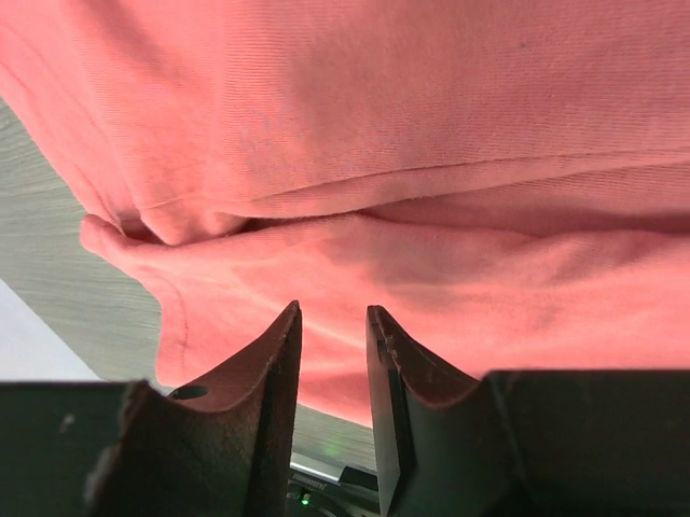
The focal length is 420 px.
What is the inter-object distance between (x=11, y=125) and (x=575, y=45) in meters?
0.251

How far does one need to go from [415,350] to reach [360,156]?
0.187ft

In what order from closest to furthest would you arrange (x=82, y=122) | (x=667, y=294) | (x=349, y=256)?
(x=667, y=294) → (x=349, y=256) → (x=82, y=122)

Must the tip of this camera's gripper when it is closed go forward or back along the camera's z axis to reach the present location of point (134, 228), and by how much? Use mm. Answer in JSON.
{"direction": "forward", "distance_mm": 43}

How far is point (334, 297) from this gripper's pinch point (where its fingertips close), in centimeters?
2.6

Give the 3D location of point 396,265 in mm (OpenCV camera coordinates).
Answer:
(17, 2, 146)

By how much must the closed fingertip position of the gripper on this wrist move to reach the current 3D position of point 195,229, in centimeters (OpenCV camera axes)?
(-5.5, -3.0, 1.5)

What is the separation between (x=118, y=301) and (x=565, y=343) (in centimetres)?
28.5

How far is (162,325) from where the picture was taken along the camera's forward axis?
9.74 inches

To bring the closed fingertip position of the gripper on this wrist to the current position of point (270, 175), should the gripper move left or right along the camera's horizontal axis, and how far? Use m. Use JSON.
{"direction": "left", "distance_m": 0.021}

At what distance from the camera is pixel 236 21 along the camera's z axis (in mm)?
105

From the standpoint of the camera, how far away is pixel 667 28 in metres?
0.076

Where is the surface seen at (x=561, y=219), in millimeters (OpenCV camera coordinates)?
(59, -11, 115)

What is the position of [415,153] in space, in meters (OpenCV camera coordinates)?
(0.019, -0.029, 0.115)

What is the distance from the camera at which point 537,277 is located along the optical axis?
0.116 metres

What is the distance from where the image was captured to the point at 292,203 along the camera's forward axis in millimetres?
139

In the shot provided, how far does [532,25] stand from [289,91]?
0.062 metres

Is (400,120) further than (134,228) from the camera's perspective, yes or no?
No

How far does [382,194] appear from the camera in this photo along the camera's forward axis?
0.417 ft

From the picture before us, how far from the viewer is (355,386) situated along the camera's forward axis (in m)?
0.209

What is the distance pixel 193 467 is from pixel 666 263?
4.41 inches

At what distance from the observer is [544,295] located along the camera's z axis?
0.423 feet

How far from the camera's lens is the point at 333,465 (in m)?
0.339

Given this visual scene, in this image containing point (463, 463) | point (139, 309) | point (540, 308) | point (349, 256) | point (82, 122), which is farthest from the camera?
point (139, 309)

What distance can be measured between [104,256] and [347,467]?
0.239 m

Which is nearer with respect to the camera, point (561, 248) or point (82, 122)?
point (561, 248)

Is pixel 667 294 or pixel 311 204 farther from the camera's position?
pixel 311 204
